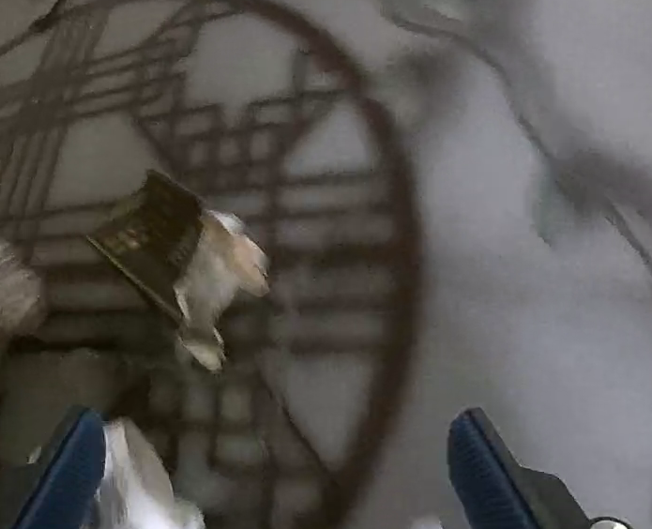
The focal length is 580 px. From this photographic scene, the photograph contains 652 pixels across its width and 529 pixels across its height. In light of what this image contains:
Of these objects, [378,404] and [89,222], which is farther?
[89,222]

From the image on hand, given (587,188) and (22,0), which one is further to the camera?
(22,0)

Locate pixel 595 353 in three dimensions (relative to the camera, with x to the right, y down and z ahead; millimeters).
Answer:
(97, 31, 190)

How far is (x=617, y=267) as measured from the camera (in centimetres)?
20.0

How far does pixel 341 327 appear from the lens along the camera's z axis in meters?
0.218

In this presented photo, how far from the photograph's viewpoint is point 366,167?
0.244m

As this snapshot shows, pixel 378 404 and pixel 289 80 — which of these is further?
pixel 289 80

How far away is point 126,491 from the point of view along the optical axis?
6.38 inches

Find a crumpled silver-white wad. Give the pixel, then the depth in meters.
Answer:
[134, 521], 0.160 meters

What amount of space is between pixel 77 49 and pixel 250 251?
0.223 m

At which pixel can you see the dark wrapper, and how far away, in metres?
[152,239], 0.236 metres

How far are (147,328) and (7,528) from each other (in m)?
0.172

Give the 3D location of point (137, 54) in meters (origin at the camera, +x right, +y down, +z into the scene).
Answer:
(-0.111, -0.127, 0.318)

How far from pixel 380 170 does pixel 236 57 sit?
0.112 metres

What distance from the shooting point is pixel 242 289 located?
0.767 ft

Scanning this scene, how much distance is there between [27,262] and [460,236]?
214 mm

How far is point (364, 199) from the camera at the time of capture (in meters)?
0.238

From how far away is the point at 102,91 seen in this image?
1.025 feet

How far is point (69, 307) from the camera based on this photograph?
254 millimetres
